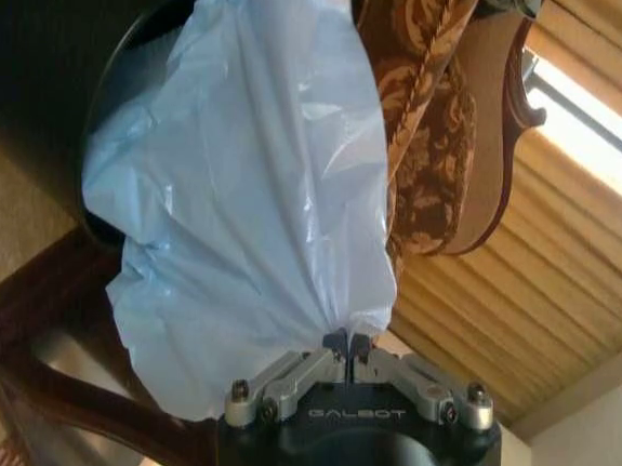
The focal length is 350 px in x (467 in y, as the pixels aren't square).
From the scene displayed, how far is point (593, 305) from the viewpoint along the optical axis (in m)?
2.400

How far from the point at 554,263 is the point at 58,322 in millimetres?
2801

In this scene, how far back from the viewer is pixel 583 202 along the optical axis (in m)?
2.145

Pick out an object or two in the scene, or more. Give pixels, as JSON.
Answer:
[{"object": "bag", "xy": [249, 202]}]

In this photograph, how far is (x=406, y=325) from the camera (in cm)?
332.0

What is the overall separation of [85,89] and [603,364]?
11.118 ft

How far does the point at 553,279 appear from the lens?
2.455m

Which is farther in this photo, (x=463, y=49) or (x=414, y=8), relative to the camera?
(x=463, y=49)

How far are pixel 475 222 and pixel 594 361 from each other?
1595 mm

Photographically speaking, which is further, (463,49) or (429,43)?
(463,49)

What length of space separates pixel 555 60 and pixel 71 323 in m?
2.311

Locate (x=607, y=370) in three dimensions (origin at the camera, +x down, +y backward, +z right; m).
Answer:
(0.762, -2.479, 2.191)

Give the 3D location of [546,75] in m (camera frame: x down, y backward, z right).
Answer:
(-0.690, -1.954, 1.372)

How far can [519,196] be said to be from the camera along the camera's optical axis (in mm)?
2314

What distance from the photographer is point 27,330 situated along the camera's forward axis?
1.903 ft

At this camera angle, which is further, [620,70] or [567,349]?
[567,349]

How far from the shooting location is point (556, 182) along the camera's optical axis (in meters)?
2.163

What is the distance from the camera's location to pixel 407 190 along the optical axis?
1.640 metres
